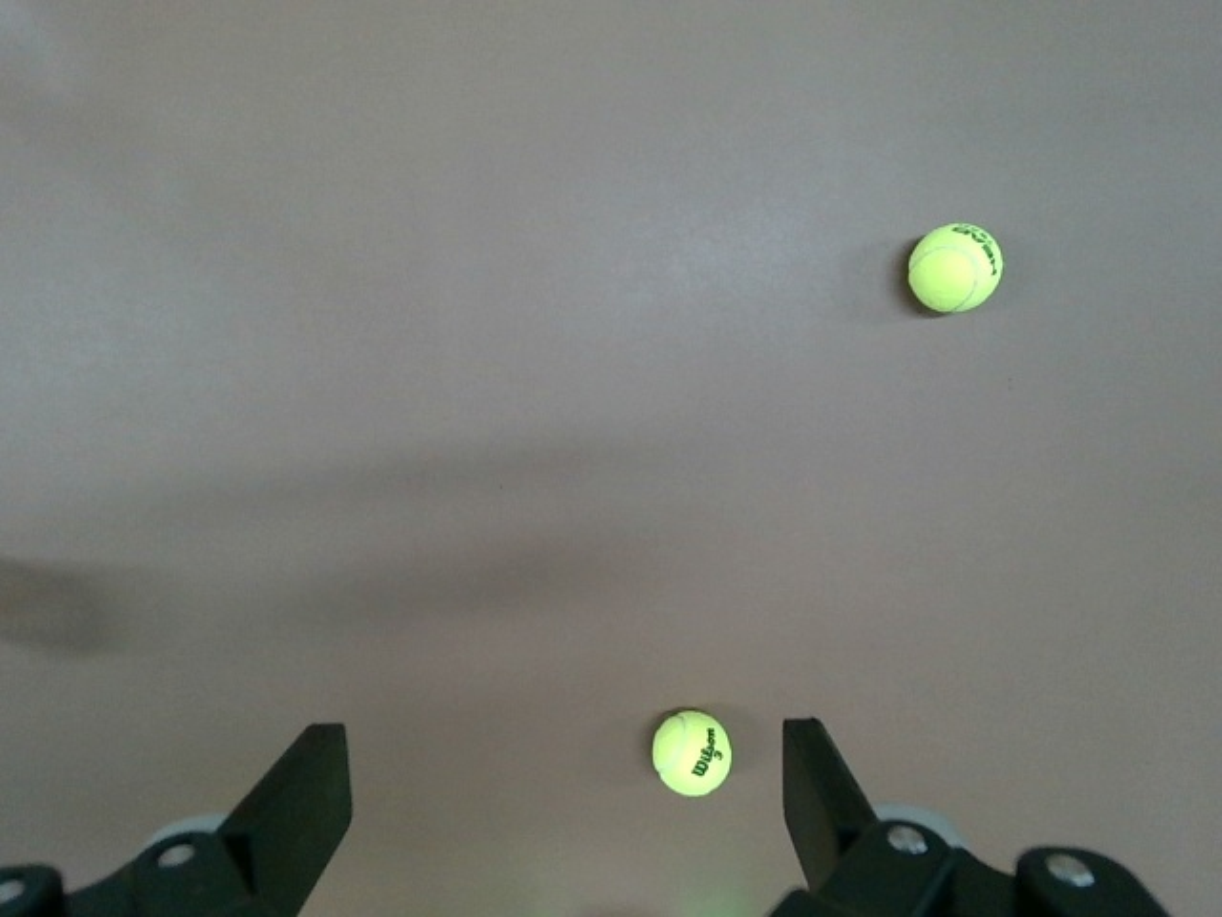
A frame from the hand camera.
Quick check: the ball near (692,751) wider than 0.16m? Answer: nope
